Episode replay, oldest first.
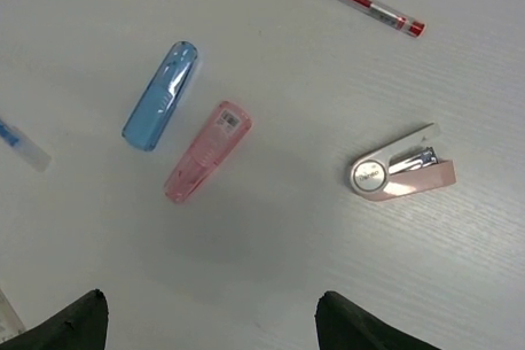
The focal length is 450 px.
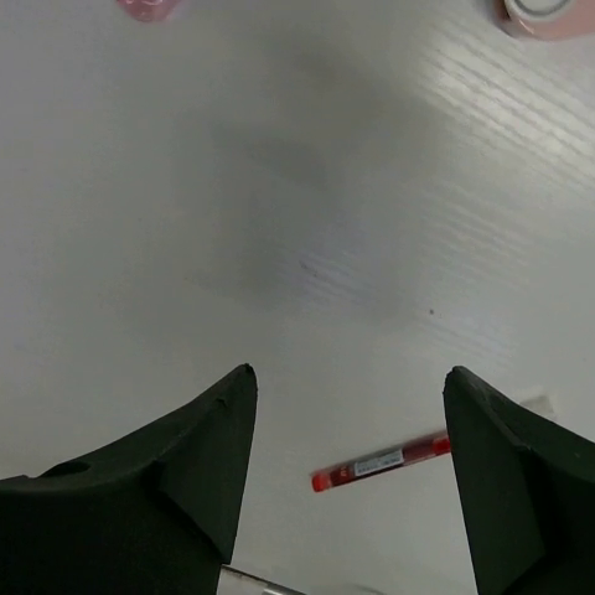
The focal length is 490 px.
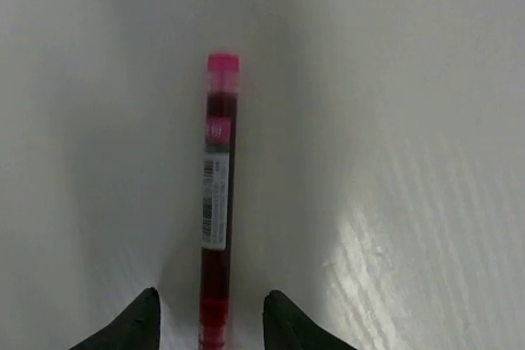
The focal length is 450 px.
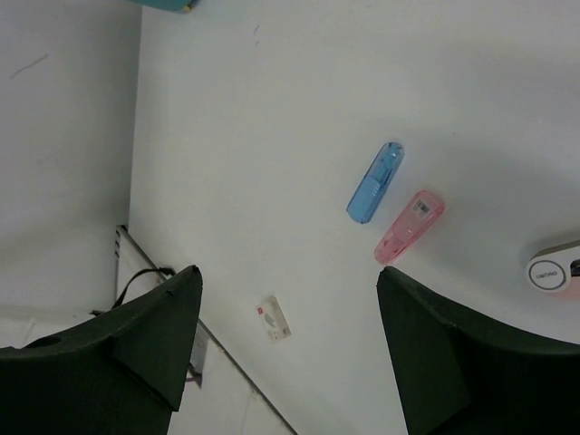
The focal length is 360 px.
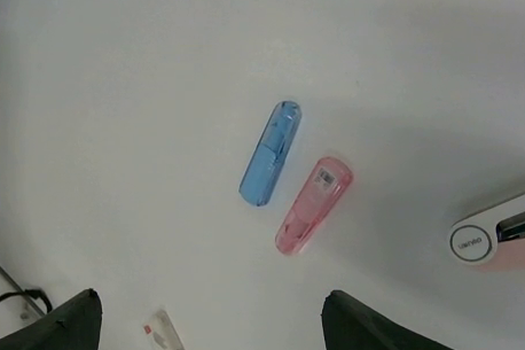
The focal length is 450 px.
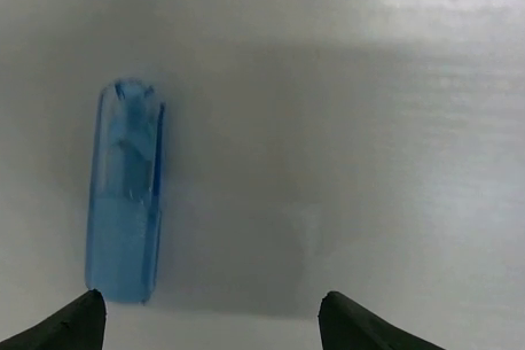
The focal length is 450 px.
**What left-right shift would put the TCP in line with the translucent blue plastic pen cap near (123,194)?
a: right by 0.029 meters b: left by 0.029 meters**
b

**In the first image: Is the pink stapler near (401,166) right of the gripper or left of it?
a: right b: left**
a

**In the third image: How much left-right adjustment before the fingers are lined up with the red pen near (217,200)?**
right by 0.002 meters

